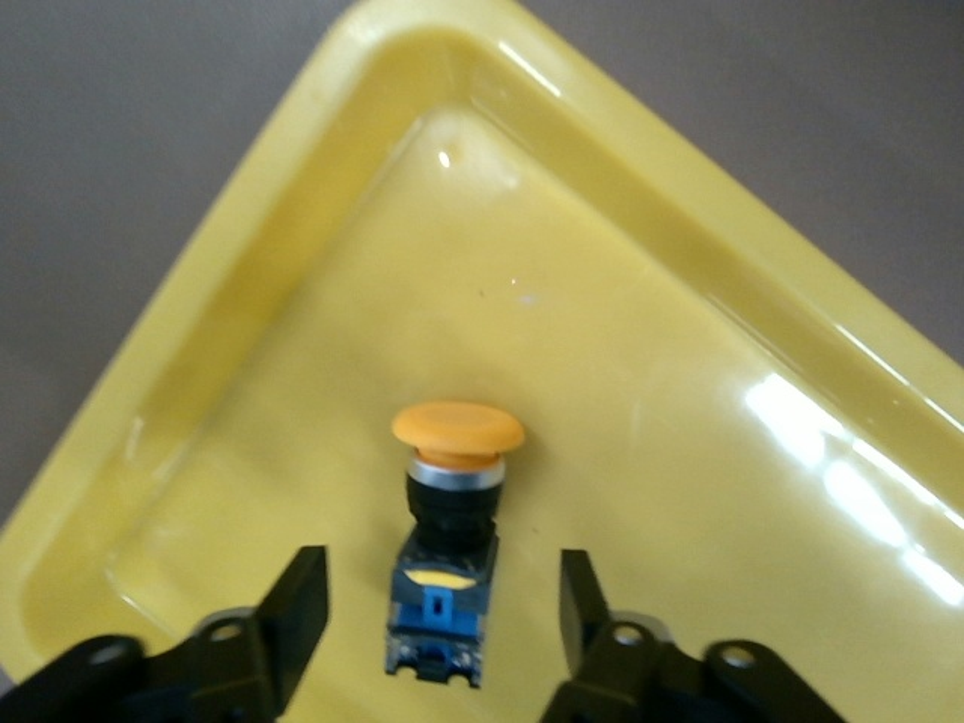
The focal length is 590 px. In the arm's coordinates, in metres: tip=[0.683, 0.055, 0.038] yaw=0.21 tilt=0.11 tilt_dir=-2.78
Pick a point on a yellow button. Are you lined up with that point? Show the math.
Yellow button: at (448, 565)
Going straight down, the gripper lands at: (447, 575)
Offset right in the image ≈ 0.000 m
Offset up in the image ≈ 0.003 m
Image right, in the arm's axes = (cos(yaw), sin(yaw)) = (cos(0.21), sin(0.21)) = (0.978, 0.208)
Image up, in the arm's axes = (-sin(yaw), cos(yaw)) = (-0.208, 0.978)
Move = offset right * image right + offset up * image up = 0.000 * (0.978, 0.208) + 0.003 * (-0.208, 0.978) = (-0.001, 0.003) m
Goal = tip + move = (0.683, 0.055) + (-0.001, 0.003) = (0.682, 0.058) m
Distance to move = sqrt((-0.001)^2 + 0.003^2) = 0.003 m
Lined up (within 0.02 m)? 0.003 < 0.02, so yes
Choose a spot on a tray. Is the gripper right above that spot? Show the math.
Tray: at (677, 255)
Going straight down, the gripper lands at: (447, 575)
Offset right in the image ≈ 0.066 m
Offset up in the image ≈ 0.089 m
Image right, in the arm's axes = (cos(yaw), sin(yaw)) = (cos(0.21), sin(0.21)) = (0.978, 0.208)
Image up, in the arm's axes = (-sin(yaw), cos(yaw)) = (-0.208, 0.978)
Move = offset right * image right + offset up * image up = 0.066 * (0.978, 0.208) + 0.089 * (-0.208, 0.978) = (0.046, 0.101) m
Goal = tip + move = (0.683, 0.055) + (0.046, 0.101) = (0.729, 0.156) m
Distance to move = sqrt(0.046^2 + 0.101^2) = 0.111 m
Lined up (within 0.02 m)? 0.111 >= 0.02, so no
